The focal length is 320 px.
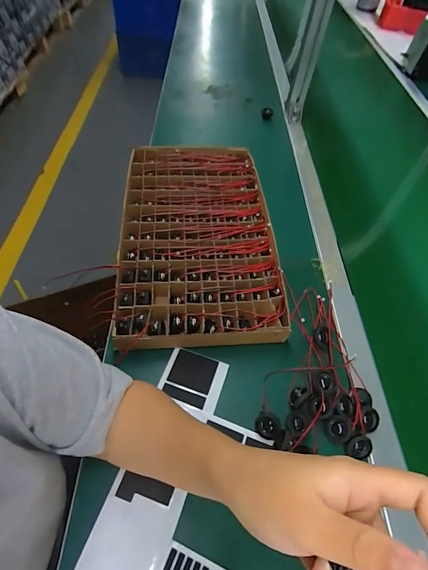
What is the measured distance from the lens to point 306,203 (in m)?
0.72

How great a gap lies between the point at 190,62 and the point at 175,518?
1296 mm

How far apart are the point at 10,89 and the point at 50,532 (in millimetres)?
2445

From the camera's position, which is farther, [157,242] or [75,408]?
[157,242]

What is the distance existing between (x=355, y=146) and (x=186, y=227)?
38.65 inches

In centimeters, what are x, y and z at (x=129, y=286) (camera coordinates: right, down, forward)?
(-12.5, 0.2, 47.9)

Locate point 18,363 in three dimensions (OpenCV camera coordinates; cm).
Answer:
(-14.7, 6.0, 24.4)

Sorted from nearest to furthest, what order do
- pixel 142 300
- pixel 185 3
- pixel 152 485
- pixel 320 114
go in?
pixel 152 485, pixel 142 300, pixel 320 114, pixel 185 3

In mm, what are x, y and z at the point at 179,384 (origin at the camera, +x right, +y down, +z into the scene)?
(-48, 135, 439)

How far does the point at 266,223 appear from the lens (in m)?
0.58

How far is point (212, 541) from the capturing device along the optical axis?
34.2 cm

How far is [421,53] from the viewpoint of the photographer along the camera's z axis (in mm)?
1149

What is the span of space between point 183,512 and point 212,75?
119.6cm

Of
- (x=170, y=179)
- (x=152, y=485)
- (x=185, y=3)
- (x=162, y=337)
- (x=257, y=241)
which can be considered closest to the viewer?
(x=152, y=485)

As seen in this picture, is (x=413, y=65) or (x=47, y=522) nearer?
(x=47, y=522)

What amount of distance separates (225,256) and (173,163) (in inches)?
10.47

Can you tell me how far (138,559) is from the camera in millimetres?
331

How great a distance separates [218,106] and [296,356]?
0.81 metres

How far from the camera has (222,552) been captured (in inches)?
13.26

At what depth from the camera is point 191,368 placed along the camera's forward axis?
45.5 centimetres

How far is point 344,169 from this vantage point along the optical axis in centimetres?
128.2

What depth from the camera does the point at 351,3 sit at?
5.689ft
